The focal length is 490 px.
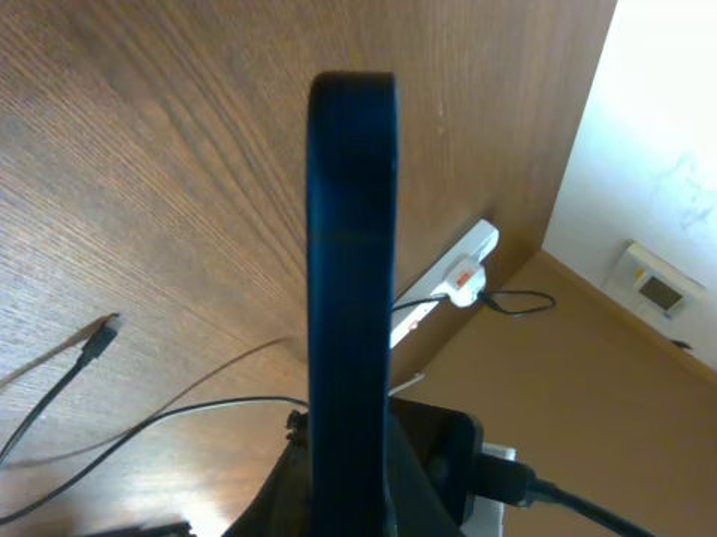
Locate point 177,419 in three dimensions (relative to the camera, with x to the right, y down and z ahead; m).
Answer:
(-0.156, 0.131, 0.416)

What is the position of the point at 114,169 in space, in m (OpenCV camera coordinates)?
(-0.112, -0.046, 0.222)

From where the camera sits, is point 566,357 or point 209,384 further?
point 566,357

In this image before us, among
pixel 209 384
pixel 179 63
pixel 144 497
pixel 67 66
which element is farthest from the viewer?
pixel 144 497

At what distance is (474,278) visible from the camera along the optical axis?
0.58 m

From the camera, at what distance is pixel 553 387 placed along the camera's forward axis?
90.4 centimetres

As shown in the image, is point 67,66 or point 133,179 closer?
point 67,66

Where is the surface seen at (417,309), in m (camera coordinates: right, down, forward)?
(0.073, 0.051, 0.599)

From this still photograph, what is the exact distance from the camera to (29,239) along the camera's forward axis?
215 mm

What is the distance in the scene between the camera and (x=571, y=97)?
570 millimetres

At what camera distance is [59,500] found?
0.37 meters

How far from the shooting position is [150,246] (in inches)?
10.53

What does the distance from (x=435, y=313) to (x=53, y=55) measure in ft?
2.15

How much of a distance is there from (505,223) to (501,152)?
205 millimetres

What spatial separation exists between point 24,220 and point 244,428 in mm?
381

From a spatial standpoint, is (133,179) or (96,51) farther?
(133,179)

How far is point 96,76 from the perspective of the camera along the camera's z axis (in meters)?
0.19

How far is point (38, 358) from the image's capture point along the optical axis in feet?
0.86

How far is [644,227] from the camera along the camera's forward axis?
701 millimetres

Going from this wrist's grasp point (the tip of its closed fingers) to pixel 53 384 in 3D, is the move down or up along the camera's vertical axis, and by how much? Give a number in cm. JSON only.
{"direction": "down", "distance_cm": 3.5}

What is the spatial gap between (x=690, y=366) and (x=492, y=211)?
558 mm

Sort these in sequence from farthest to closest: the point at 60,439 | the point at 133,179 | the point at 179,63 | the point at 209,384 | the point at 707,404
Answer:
the point at 707,404, the point at 209,384, the point at 60,439, the point at 133,179, the point at 179,63

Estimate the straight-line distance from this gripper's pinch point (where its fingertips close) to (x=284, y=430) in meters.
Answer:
0.57

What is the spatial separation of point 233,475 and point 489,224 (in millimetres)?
456

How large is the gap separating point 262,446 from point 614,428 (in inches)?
24.58

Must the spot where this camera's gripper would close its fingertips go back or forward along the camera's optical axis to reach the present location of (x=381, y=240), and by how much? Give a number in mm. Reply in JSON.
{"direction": "back", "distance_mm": 42}

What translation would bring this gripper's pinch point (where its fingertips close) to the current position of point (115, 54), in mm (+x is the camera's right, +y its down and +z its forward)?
(-95, -119, 95)
